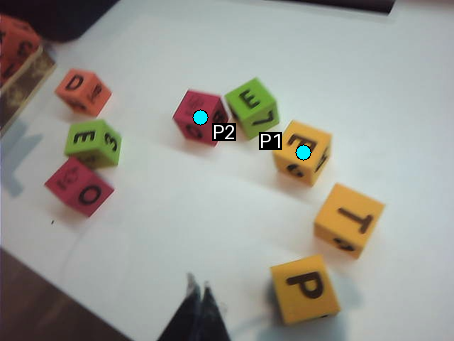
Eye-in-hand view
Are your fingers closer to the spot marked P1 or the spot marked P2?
spot marked P1
